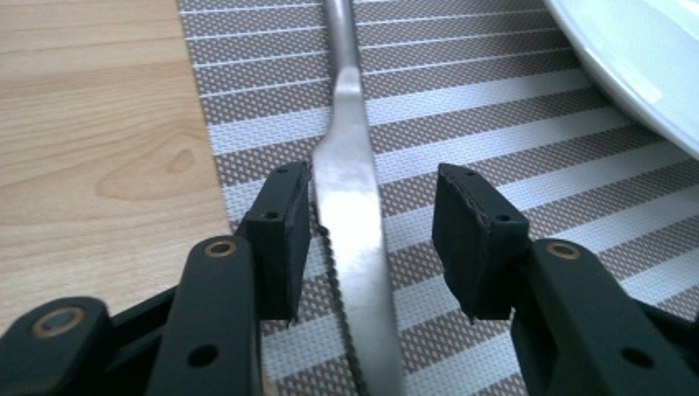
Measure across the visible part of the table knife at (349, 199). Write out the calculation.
True size ≈ 2.0 cm
Opposite edges: (317, 204), (378, 196)
Size in pixels = √((378 − 317)² + (204 − 196)²) = 62 px
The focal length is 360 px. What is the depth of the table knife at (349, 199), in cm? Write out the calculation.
Distance from the camera = focal length × true size ÷ size in pixels = 360 × 2.0 ÷ 62 = 11.6 cm
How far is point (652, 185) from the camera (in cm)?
14.9
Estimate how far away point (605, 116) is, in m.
0.16
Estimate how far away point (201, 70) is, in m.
0.12
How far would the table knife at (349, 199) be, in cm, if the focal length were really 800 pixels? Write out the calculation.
Distance from the camera = focal length × true size ÷ size in pixels = 800 × 2.0 ÷ 62 = 25.8 cm
